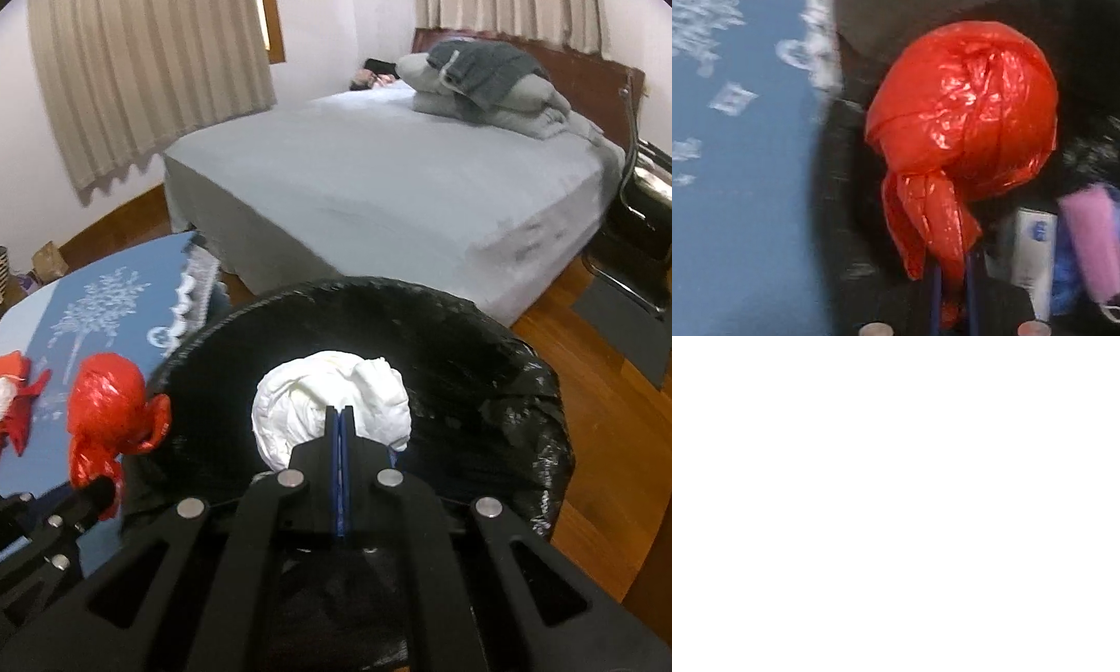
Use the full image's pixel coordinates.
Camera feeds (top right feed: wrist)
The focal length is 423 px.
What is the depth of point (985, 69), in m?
0.117
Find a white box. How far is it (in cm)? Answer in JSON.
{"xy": [1032, 245], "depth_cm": 33.1}
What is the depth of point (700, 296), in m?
0.197
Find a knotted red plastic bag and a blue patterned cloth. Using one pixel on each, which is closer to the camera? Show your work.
Knotted red plastic bag: pixel (963, 114), depth ≈ 11.2 cm
Blue patterned cloth: pixel (676, 224), depth ≈ 21.9 cm
Comparison: 11.2 < 21.9
Answer: knotted red plastic bag
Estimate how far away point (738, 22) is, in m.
0.313
